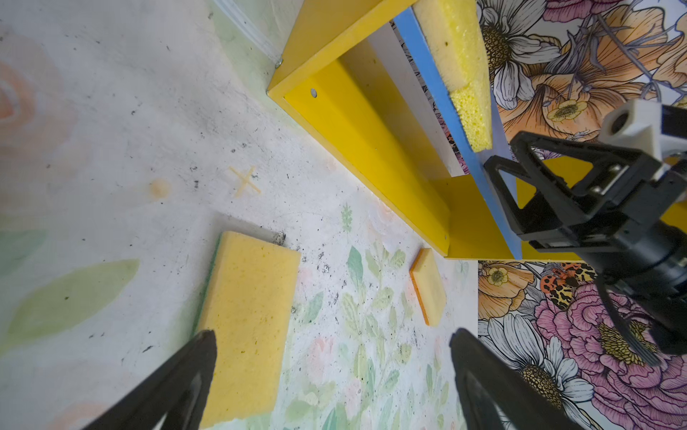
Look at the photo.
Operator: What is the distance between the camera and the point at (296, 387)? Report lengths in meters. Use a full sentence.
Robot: The estimated depth of the point at (296, 387) from the camera is 0.228m.
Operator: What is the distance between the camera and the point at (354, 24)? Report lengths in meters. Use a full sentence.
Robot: The estimated depth of the point at (354, 24) from the camera is 0.164m.
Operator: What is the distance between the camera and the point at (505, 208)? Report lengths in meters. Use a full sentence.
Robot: The estimated depth of the point at (505, 208) from the camera is 0.257m.
